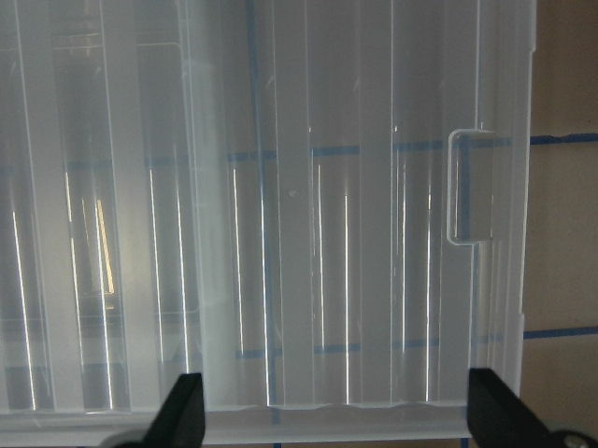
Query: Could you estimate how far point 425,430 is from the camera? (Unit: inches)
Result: Maybe 13.8 in.
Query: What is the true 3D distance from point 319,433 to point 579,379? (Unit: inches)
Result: 15.5 in or so.
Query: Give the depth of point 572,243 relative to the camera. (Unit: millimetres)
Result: The depth is 526 mm.
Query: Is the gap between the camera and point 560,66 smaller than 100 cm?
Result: yep
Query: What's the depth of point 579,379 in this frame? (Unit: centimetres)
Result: Looks like 55.1 cm.
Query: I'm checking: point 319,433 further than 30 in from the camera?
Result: nope
